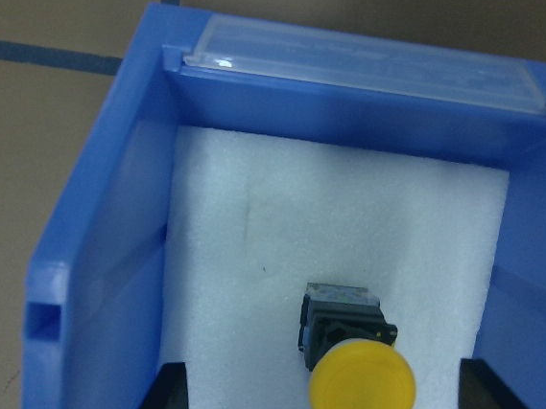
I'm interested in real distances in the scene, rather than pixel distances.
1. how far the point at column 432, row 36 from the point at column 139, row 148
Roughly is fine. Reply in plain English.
Roughly 181 millimeters.
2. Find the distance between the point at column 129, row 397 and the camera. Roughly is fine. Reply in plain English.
Somewhere near 212 millimeters.
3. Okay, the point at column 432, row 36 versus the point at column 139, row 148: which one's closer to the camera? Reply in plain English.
The point at column 139, row 148, I think.
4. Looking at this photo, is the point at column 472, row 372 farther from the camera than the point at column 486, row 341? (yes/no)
No.
